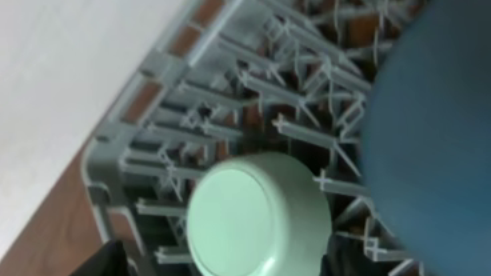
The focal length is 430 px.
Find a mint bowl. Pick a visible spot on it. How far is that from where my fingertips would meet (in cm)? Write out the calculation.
Where the fingertips would meet: pixel (216, 274), depth ≈ 9.5 cm
Mint bowl: pixel (255, 224), depth ≈ 30.5 cm
Forward = object depth - fingertip depth = 30.5 - 9.5 = 21.0 cm
Right of the fingertips ≈ 2.7 cm
Down from the fingertips ≈ 4.2 cm
Total distance = sqrt(forward^2 + right^2 + down^2) = sqrt(21.0^2 + 2.7^2 + 4.2^2) = 21.6 cm
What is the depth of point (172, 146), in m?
0.498
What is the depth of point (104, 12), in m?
0.536
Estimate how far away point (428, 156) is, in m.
0.229
